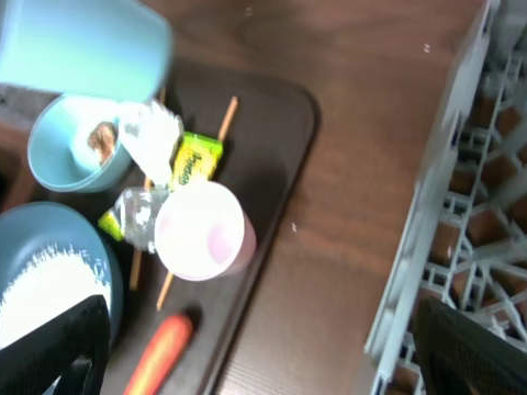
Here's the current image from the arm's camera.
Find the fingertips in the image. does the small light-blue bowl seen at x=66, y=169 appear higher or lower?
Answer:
In the image, the small light-blue bowl seen at x=66, y=169 appears higher than the fingertips.
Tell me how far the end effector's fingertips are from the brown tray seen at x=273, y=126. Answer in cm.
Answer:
Roughly 32cm.
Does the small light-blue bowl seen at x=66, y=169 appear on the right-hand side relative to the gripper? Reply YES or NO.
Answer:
NO.
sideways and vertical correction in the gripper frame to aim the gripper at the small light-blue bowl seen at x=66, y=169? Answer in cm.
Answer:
You'd move 24cm to the left and 8cm down.
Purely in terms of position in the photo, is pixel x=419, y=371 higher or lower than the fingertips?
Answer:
In the photo, pixel x=419, y=371 appears lower than the fingertips.
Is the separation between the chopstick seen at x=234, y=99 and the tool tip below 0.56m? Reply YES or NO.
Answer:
YES.
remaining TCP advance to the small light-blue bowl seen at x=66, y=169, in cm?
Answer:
The small light-blue bowl seen at x=66, y=169 is 33cm ahead.
